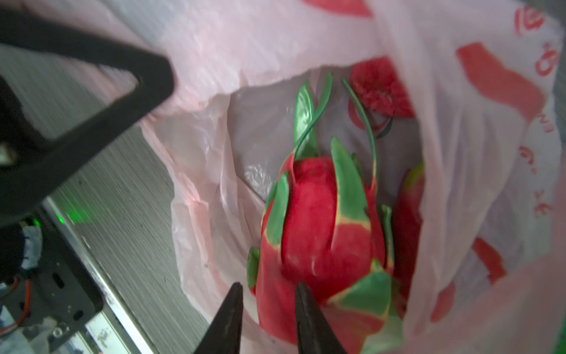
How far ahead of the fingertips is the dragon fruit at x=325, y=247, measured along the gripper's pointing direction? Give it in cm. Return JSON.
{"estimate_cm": 0.9}

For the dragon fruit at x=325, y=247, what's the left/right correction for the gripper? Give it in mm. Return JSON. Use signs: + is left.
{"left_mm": -23}

